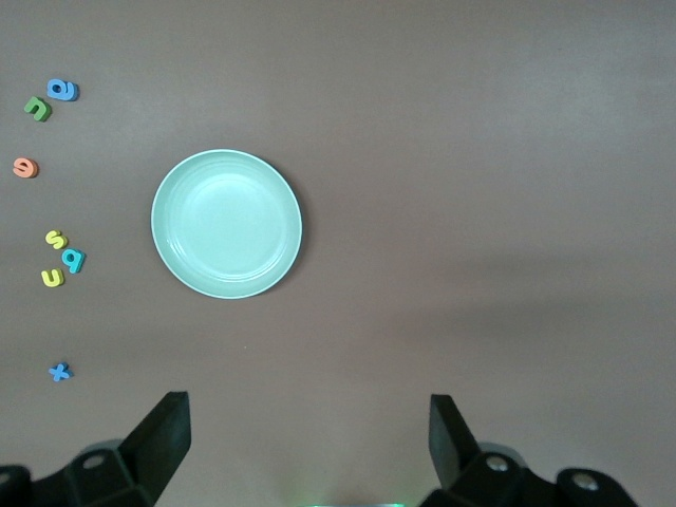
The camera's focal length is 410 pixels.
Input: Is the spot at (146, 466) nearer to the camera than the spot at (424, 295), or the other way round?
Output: That would be the spot at (146, 466).
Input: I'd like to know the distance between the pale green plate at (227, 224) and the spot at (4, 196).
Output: About 30.8 centimeters.
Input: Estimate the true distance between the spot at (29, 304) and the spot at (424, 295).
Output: Roughly 57.1 centimeters.
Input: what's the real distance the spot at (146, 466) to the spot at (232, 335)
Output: Estimated: 49.5 centimeters.
